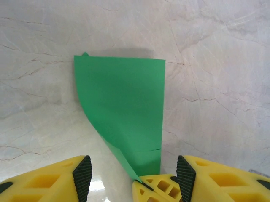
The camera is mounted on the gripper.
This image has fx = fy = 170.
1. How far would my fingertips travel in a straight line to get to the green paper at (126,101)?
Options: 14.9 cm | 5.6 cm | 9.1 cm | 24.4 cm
9.1 cm
